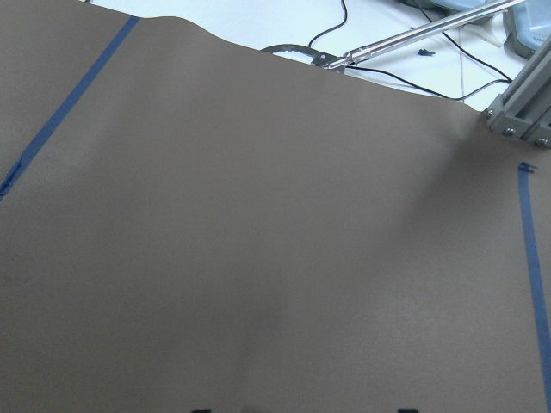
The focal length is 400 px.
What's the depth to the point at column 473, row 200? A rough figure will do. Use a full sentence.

The distance from the camera to the point at column 473, row 200 comes out to 345 millimeters.

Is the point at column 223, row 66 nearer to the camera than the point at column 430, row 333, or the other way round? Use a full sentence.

In this photo, of the point at column 430, row 333 and the point at column 223, row 66, the one closer to the camera is the point at column 430, row 333.

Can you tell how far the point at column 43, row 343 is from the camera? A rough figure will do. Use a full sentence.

The estimated depth of the point at column 43, row 343 from the camera is 233 millimeters.

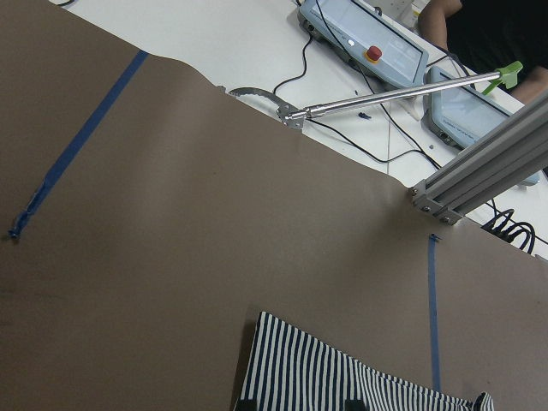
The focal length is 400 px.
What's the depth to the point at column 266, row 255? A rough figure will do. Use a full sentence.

The distance from the camera to the point at column 266, row 255 comes out to 380 millimeters.

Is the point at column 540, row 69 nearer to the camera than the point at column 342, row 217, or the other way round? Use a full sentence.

In this photo, of the point at column 342, row 217 and the point at column 540, row 69, the one closer to the camera is the point at column 342, row 217.

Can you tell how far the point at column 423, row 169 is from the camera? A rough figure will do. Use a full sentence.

The estimated depth of the point at column 423, row 169 from the camera is 759 millimeters.

